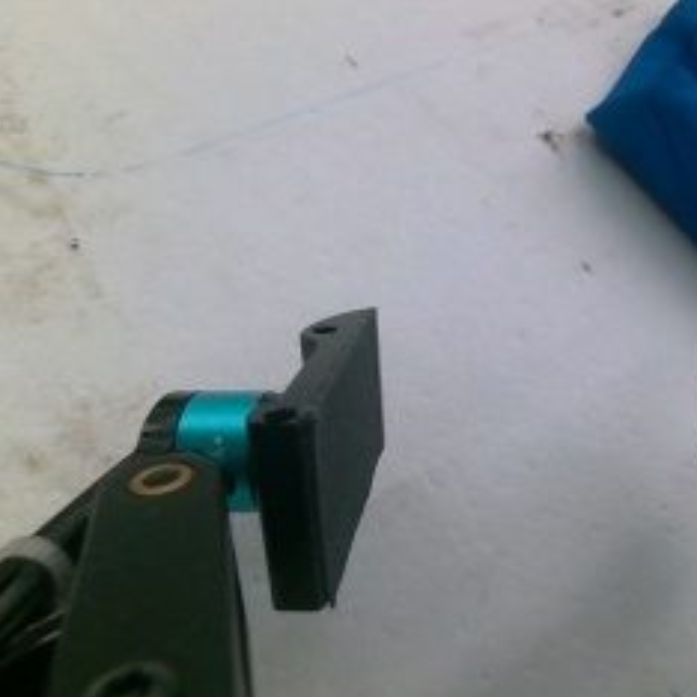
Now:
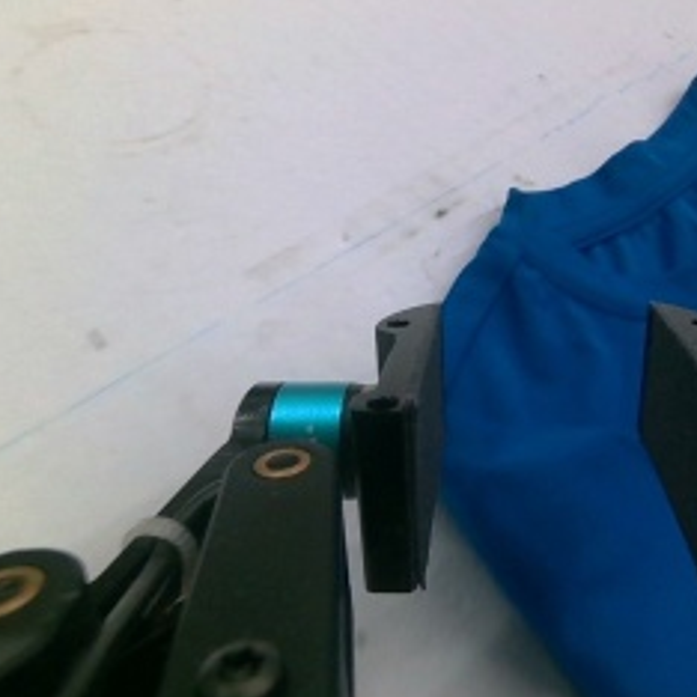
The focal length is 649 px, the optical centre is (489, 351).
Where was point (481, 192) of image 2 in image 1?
[650, 2]
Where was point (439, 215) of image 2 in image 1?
[616, 15]
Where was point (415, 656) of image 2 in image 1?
[633, 286]
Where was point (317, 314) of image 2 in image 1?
[523, 64]
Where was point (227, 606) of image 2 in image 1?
on the gripper
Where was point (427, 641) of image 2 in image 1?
[642, 279]
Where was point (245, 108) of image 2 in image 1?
out of view
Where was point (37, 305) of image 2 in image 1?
[303, 35]
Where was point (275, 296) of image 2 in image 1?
[488, 50]
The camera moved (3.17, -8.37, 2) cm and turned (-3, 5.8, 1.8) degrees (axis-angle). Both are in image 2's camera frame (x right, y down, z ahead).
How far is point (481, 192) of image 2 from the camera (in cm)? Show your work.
In image 1: (650, 2)
Lens distortion: small
Corrected for the turn = (650, 2) rotated by (3, -5.8, -1.8) degrees = (574, -40)
Disparity in y = -40 - 192 = -232 px
Pixels from centre = -40 - 351 = -391 px
Depth = (focal length * move down - pixels from centre * move ahead) / disparity = (649 * (-8.37) - (-391) * 2) / (-232) = (-5432.13 - (-782)) / (-232) = -4650.13 / (-232) = 20.0 cm
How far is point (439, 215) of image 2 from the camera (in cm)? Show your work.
In image 1: (616, 15)
Lens distortion: small
Corrected for the turn = (616, 15) rotated by (3, -5.8, -1.8) degrees = (540, -27)
Disparity in y = -27 - 215 = -242 px
Pixels from centre = -27 - 351 = -378 px
Depth = (focal length * move down - pixels from centre * move ahead) / disparity = (649 * (-8.37) - (-378) * 2) / (-242) = (-5432.13 - (-756)) / (-242) = -4676.13 / (-242) = 19.3 cm
